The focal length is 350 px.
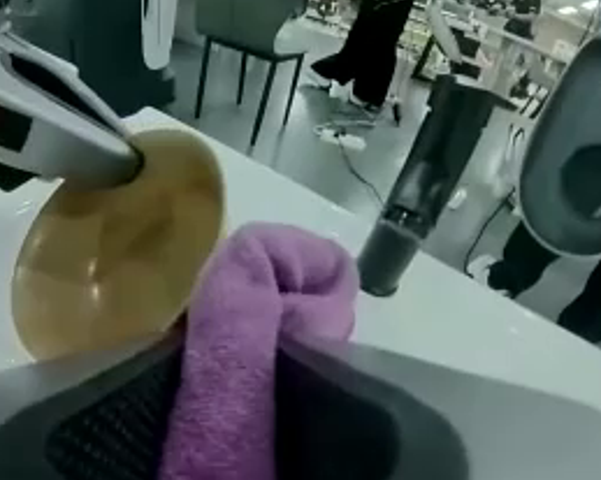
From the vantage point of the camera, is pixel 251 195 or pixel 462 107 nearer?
pixel 462 107

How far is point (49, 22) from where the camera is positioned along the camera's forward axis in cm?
64.8

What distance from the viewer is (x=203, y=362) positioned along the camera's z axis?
10.0 centimetres

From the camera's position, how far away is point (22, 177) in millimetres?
156

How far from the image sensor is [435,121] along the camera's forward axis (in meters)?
0.21

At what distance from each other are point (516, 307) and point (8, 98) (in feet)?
1.32

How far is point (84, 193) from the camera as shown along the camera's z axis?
156 millimetres

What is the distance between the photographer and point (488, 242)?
1305mm

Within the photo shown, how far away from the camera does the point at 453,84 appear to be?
19.2 centimetres

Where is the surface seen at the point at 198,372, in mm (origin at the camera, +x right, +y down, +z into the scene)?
(-28, 40, 100)

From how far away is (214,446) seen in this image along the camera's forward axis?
0.318ft

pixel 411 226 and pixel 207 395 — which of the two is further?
pixel 411 226

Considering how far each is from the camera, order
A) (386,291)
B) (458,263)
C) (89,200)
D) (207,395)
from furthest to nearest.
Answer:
(458,263) > (386,291) > (89,200) > (207,395)

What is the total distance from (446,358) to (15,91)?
0.32m

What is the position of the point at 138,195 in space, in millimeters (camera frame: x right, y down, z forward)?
(-82, -20, 164)

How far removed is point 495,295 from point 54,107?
37.2 cm

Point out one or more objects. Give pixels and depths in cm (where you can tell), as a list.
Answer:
- black tap (428, 177): 21.1 cm
- folded purple terry cloth (261, 325)
- round golden-brown bowl (93, 263)

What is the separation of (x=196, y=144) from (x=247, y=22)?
107.3cm
